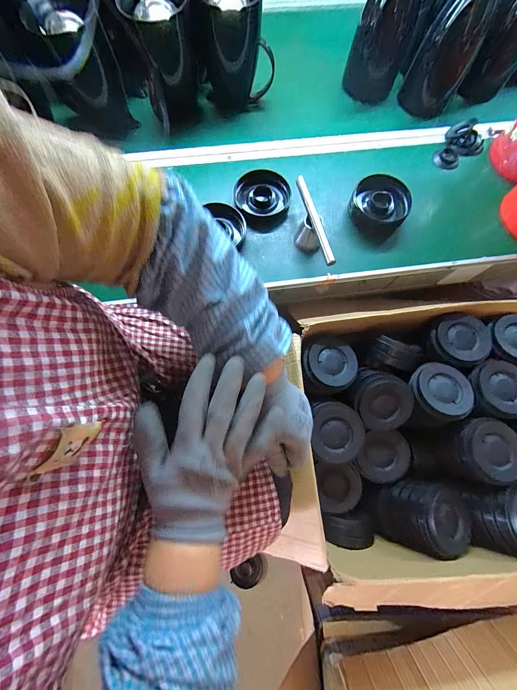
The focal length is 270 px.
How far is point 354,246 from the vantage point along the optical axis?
22.95 inches

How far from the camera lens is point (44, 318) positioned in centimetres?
19.9

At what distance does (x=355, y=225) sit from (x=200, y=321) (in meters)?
0.500

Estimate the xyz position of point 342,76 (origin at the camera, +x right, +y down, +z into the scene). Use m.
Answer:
(0.227, -0.724, 0.716)

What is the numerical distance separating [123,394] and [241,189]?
52.2 cm

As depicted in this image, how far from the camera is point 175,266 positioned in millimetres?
236

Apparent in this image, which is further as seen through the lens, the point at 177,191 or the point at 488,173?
the point at 488,173

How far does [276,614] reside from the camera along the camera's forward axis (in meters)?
1.003

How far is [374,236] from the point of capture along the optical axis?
583mm

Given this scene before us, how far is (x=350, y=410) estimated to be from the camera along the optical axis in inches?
21.37

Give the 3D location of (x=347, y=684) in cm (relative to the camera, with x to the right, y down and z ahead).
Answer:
(17.4, 66.7, 52.1)

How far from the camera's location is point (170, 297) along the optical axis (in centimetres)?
25.2

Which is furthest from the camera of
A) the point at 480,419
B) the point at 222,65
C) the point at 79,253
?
the point at 222,65

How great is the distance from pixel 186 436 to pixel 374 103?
922mm

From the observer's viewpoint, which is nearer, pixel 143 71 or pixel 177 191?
pixel 177 191

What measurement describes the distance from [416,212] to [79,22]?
0.781m

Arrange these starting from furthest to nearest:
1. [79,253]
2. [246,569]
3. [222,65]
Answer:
[246,569] → [222,65] → [79,253]

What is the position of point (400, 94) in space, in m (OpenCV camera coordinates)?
(0.363, -0.637, 0.677)

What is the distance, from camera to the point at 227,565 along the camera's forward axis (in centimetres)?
35.4

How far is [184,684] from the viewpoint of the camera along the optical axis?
17.7 centimetres

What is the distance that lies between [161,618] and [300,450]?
186mm

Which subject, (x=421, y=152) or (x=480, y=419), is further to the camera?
(x=421, y=152)

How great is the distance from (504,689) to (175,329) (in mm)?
864
